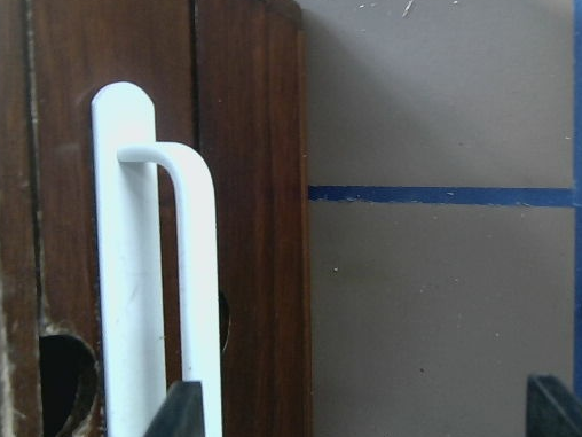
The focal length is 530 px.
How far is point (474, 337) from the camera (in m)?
0.302
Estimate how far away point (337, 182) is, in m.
0.333
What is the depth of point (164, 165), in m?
0.179
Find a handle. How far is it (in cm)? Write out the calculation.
Position in the image: (127, 153)
Opposite edges: (101, 278), (217, 273)
Size in the image = √((217 − 101)² + (278 − 273)²) = 116 px
True size ≈ 3.9 cm
Depth = focal length × true size ÷ size in the image = 530 × 3.9 ÷ 116 = 17.8 cm
